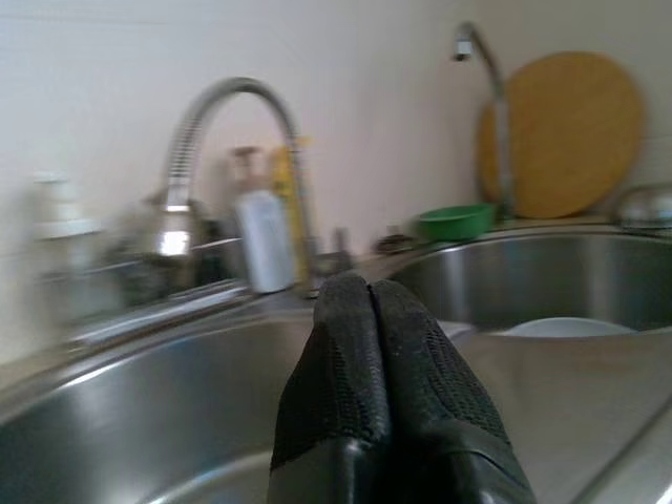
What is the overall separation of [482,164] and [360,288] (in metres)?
0.828

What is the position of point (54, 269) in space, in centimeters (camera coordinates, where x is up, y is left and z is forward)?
(-2.0, 28.8, 42.7)

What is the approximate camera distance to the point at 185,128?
1.099 ft

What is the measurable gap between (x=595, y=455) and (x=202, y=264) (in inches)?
16.15

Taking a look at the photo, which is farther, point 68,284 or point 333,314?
point 68,284

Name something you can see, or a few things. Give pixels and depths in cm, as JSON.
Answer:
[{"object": "faucet", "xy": [243, 85], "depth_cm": 41.1}]

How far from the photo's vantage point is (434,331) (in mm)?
72

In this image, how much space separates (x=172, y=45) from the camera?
51.7cm

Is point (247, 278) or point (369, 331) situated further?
point (247, 278)

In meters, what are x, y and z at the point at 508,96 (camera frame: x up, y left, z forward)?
(0.294, -0.325, 0.807)

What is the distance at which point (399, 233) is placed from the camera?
0.754 metres

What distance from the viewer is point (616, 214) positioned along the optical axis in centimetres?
62.1

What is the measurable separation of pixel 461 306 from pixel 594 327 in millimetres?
179

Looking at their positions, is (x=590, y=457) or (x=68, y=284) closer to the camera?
(x=590, y=457)

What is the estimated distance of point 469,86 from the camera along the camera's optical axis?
846mm

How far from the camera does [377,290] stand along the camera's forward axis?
8.6cm

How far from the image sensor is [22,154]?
0.435 meters
